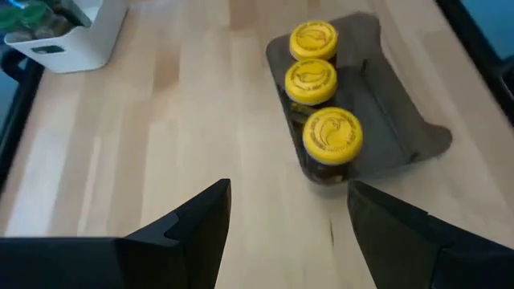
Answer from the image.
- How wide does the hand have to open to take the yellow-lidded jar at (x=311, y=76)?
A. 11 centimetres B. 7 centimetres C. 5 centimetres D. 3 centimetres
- C
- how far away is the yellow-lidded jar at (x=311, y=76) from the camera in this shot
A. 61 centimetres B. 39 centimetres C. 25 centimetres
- C
